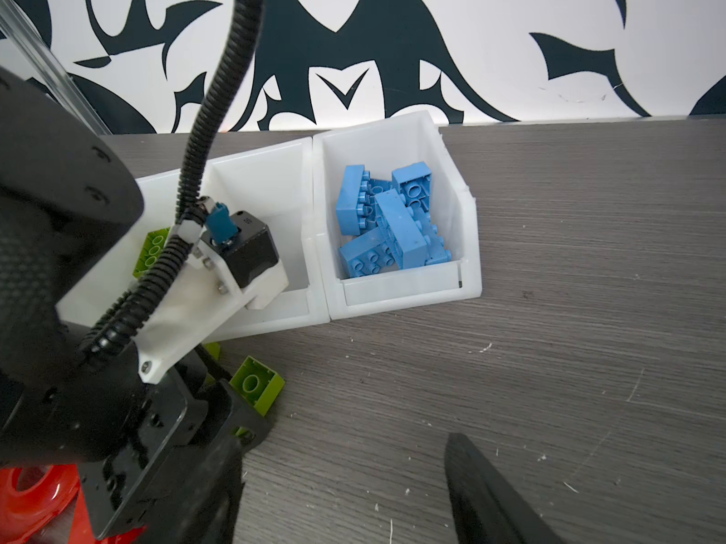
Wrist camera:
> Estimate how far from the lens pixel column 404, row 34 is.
41.5 centimetres
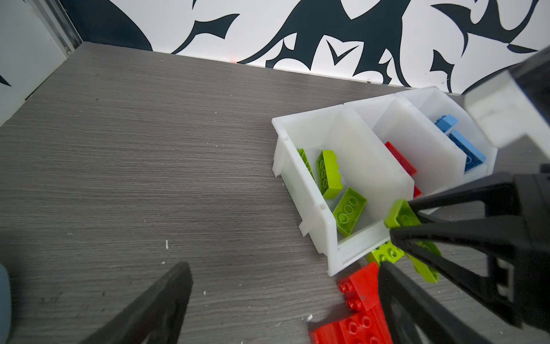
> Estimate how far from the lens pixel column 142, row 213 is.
23.6 centimetres
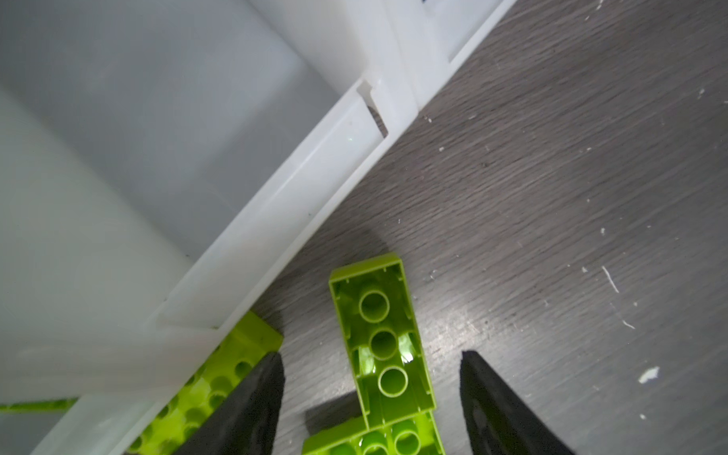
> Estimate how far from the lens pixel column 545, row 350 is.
14.4 centimetres
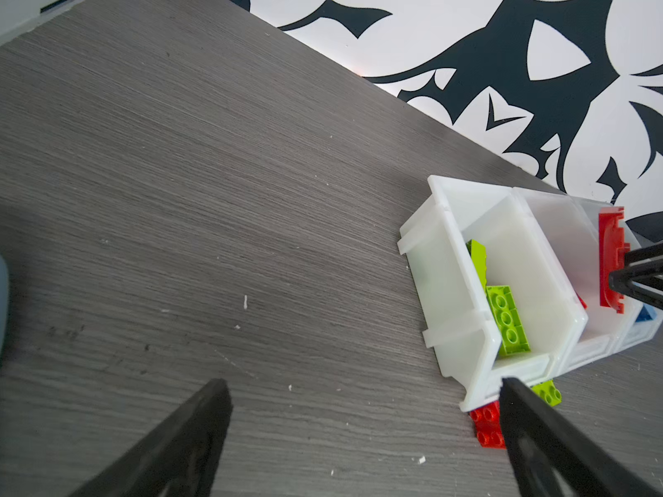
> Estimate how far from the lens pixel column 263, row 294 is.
23.3 centimetres
